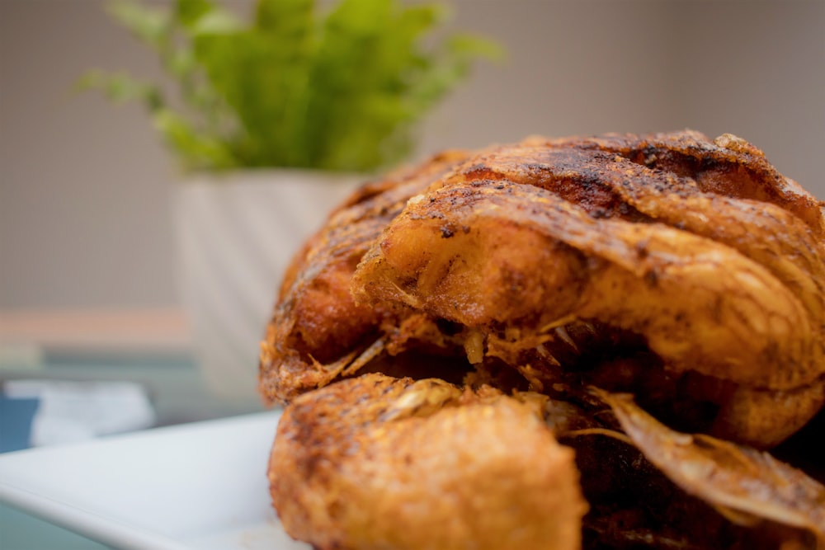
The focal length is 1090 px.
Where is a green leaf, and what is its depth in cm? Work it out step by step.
Position in the image: (120, 88)
Edges: (79, 78), (162, 99)
Size in pixels = √((162 - 79)² + (99 - 78)²) = 86 px
Physical size ≈ 3.7 cm
Depth = focal length × physical size / size in pixels = 1090 × 3.7 / 86 = 46.9 cm
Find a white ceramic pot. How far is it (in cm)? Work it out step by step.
Position in the image: (242, 259)
Edges: (205, 378), (274, 170)
Size in pixels = √((274 - 205)² + (378 - 170)²) = 219 px
Physical size ≈ 9.5 cm
Depth = focal length × physical size / size in pixels = 1090 × 9.5 / 219 = 47.3 cm
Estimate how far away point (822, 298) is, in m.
0.26
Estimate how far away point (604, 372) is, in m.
0.26
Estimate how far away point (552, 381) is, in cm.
26.7
